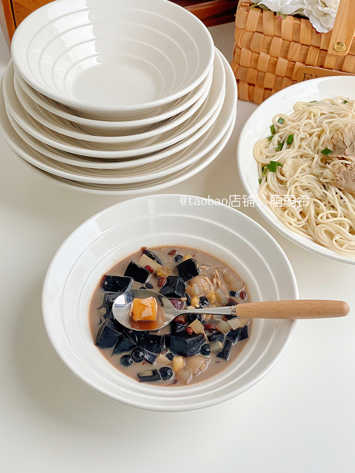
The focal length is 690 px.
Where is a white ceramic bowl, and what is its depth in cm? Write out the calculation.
Position in the image: (125, 241)
Opposite edges: (42, 298), (296, 290)
Span in the image = √((296 - 42)² + (298 - 290)²) = 254 px
Real span ≈ 21.1 cm
Depth = focal length · real span / span in the image = 690 · 21.1 / 254 = 57.3 cm
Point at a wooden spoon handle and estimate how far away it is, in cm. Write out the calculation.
Position in the image: (294, 309)
Opposite edges: (236, 310), (350, 308)
Span in the image = √((350 - 236)² + (310 - 308)²) = 114 px
Real span ≈ 8.6 cm
Depth = focal length · real span / span in the image = 690 · 8.6 / 114 = 52.1 cm
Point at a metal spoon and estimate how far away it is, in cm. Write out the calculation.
Position in the image: (231, 310)
Opposite edges: (112, 310), (349, 310)
Span in the image = 349 - 112 = 237 px
Real span ≈ 18.4 cm
Depth = focal length · real span / span in the image = 690 · 18.4 / 237 = 53.6 cm
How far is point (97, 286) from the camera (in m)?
0.58
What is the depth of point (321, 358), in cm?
58.6
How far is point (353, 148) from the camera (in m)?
0.68
